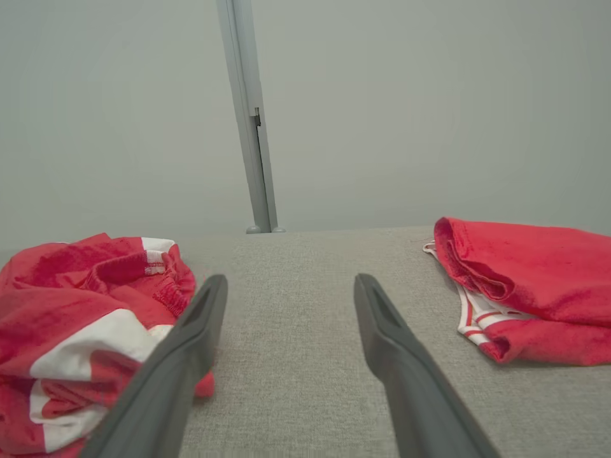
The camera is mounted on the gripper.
<question>I'd like to know which is nearer the camera: the spot at <95, 177> or the spot at <197, 334>.</question>
<answer>Between the spot at <95, 177> and the spot at <197, 334>, the one that comes first in depth is the spot at <197, 334>.</answer>
<question>I'd like to know which is nearer the camera: the spot at <457, 348> or the spot at <65, 296>.</question>
<answer>Between the spot at <457, 348> and the spot at <65, 296>, the one that comes first in depth is the spot at <65, 296>.</answer>
<question>I'd like to know which is nearer the camera: the spot at <107, 430> or the spot at <78, 426>.</question>
<answer>Between the spot at <107, 430> and the spot at <78, 426>, the one that comes first in depth is the spot at <107, 430>.</answer>
<question>Please compute the straight-line distance between the spot at <65, 296> and the spot at <172, 300>.</question>
<answer>The distance separating the spot at <65, 296> and the spot at <172, 300> is roughly 6.6 centimetres.</answer>
